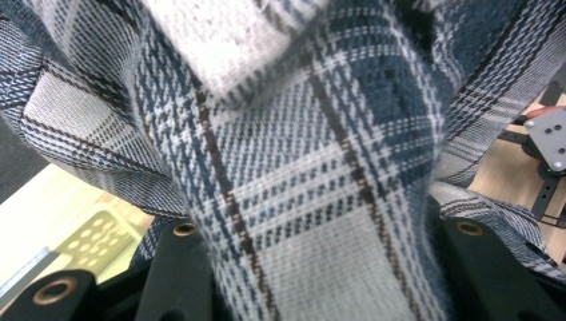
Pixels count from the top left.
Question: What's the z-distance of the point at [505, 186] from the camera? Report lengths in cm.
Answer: 38 cm

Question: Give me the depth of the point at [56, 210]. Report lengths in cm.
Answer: 38 cm

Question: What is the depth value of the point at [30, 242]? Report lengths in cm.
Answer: 36 cm

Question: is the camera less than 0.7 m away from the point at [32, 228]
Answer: Yes

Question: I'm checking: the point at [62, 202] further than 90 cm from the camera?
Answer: No

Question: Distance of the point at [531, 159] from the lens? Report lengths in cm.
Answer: 39 cm

